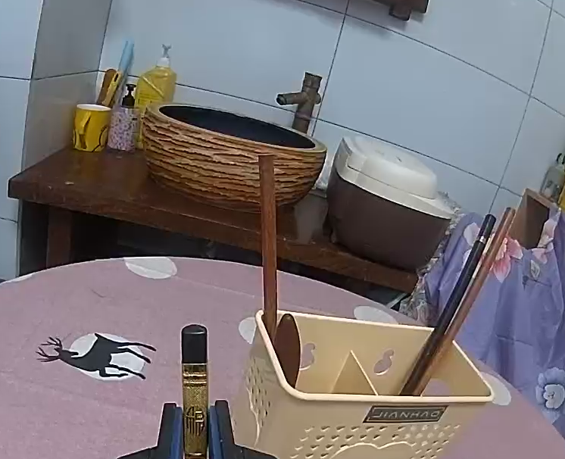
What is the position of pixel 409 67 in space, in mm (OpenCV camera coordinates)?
(356, -445, 1186)

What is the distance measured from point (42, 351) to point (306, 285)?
39.2 cm

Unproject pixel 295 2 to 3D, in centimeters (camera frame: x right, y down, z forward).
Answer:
(5.6, -59.1, 111.1)

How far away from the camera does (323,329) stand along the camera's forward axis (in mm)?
274

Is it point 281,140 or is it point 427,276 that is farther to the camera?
point 281,140

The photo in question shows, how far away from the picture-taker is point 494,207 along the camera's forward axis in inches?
52.79

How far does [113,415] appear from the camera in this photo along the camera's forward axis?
0.336 m

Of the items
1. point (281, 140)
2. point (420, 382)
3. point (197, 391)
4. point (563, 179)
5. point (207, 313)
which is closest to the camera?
point (197, 391)

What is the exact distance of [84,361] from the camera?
38.2 centimetres

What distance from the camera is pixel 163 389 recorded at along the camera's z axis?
15.20 inches

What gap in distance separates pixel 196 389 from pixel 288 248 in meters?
0.719

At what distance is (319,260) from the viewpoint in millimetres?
840

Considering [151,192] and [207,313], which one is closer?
[207,313]

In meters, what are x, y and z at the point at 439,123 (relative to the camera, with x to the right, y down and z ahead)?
(0.450, -0.307, 1.245)

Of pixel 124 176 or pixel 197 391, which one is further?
pixel 124 176

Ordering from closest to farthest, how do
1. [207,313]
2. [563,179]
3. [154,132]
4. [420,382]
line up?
[420,382] → [207,313] → [154,132] → [563,179]

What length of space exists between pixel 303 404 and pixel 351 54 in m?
1.122

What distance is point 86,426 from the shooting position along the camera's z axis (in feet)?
1.036

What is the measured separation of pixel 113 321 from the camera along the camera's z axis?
45.2 centimetres

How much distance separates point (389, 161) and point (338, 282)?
0.842 ft

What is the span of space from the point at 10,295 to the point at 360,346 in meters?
0.372

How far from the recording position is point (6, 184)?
2.678 ft

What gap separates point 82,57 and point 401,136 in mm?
850
